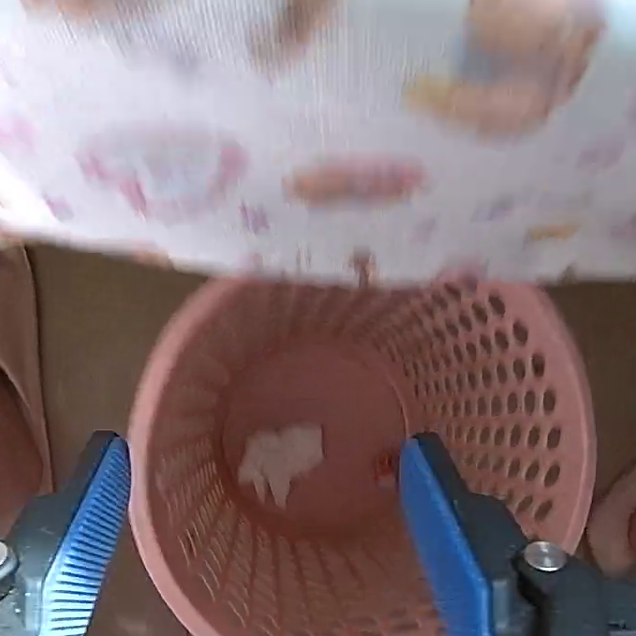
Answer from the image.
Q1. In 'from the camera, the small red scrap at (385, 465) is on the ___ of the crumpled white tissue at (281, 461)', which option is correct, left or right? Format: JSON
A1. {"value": "right"}

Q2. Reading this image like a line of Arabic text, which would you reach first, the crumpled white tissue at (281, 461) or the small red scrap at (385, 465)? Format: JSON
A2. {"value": "the small red scrap"}

